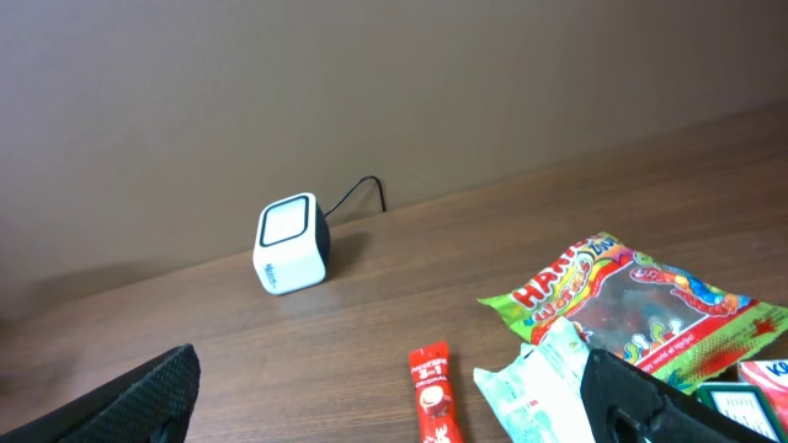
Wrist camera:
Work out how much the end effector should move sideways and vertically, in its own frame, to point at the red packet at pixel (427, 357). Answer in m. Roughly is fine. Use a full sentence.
Aligning the claw with the red packet at pixel (427, 357) in gripper coordinates takes 0.03 m right and 0.17 m down.
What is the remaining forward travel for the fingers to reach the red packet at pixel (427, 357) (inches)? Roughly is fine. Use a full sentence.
The gripper's remaining advance to be level with the red packet at pixel (427, 357) is 7 in.
